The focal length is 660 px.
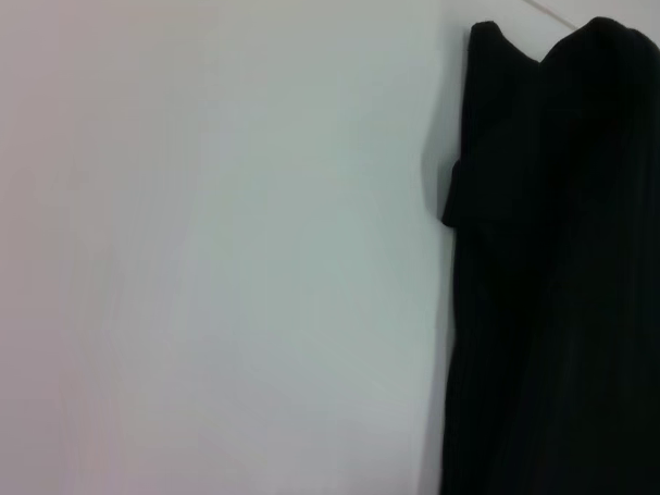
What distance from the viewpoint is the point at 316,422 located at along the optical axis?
8.16 inches

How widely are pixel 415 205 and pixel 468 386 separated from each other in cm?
7.1

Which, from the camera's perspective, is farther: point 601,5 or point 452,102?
point 601,5

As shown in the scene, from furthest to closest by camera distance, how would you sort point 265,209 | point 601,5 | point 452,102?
1. point 601,5
2. point 452,102
3. point 265,209

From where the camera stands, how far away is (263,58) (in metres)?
0.246

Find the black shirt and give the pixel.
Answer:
[565,287]

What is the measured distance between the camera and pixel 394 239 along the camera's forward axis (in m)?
0.246

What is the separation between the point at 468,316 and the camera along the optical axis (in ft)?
0.824

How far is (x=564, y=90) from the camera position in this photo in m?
0.300

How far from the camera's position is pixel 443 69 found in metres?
0.295

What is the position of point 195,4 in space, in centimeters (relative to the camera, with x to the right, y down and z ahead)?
(-4.8, -8.7, 23.9)

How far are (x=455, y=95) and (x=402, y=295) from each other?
104mm

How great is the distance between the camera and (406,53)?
0.941 ft

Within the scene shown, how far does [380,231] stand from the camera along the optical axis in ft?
0.802

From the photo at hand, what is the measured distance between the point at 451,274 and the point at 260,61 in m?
0.108

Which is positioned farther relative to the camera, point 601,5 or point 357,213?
point 601,5

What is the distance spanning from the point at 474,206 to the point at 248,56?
0.105 meters

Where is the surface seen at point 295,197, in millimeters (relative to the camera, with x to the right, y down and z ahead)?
(-12, -17, 230)
